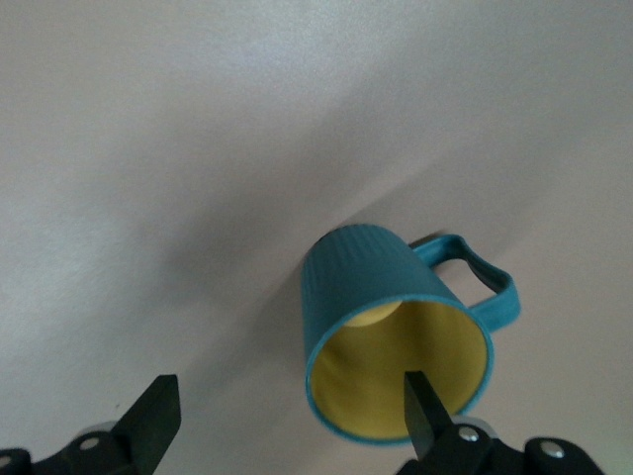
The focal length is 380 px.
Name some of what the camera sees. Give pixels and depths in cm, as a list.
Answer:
- cup [371, 282]: 17.6 cm

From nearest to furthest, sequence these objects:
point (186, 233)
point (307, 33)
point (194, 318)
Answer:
point (307, 33), point (186, 233), point (194, 318)

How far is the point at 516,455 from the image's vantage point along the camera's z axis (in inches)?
4.02

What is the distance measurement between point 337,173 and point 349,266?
0.063 metres

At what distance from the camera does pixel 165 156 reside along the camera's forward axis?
0.216 meters

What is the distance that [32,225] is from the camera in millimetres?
223

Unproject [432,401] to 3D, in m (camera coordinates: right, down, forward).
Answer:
(0.037, 0.053, 0.125)

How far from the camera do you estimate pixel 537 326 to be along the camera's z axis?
0.286 m

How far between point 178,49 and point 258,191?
3.34 inches

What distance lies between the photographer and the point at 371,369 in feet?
0.762

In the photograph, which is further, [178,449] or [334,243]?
[178,449]

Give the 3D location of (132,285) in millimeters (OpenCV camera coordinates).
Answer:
(-119, 30, 243)

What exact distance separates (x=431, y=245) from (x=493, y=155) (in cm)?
6.6

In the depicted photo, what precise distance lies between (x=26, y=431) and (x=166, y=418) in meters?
0.226

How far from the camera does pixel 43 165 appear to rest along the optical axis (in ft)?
0.694

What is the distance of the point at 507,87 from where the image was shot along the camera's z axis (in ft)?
0.721

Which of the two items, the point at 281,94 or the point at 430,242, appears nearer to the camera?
the point at 281,94

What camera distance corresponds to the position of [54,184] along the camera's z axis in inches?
8.50
